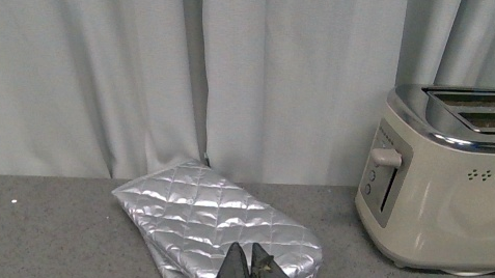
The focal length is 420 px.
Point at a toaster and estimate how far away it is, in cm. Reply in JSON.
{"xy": [443, 200], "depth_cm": 43.6}
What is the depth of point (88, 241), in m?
0.537
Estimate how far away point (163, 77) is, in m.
0.560
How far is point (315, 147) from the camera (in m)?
0.632
